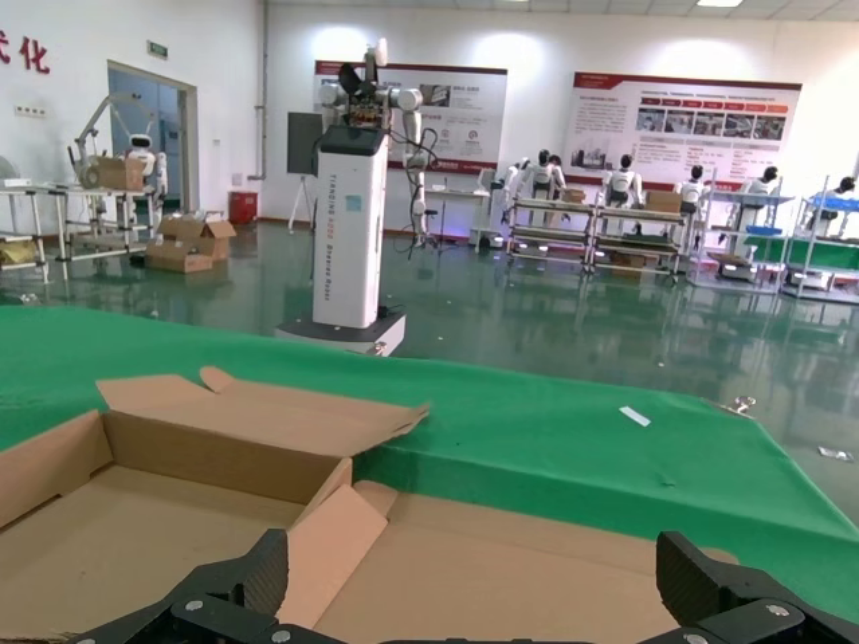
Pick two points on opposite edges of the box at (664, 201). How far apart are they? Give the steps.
Physical size ~ 34.7 cm
Edge pixels: (648, 200), (681, 203)
Size in pixels = sqrt((681 - 648)**2 + (203 - 200)**2) = 33 px
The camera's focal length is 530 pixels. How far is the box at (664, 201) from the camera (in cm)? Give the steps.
Distance from the camera = focal length * physical size / size in pixels = 530 * 34.7 / 33 = 557.3 cm
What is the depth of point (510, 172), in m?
6.17
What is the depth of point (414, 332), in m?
3.51
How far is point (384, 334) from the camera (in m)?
2.67
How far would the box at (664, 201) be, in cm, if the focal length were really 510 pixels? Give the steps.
Distance from the camera = focal length * physical size / size in pixels = 510 * 34.7 / 33 = 536.3 cm
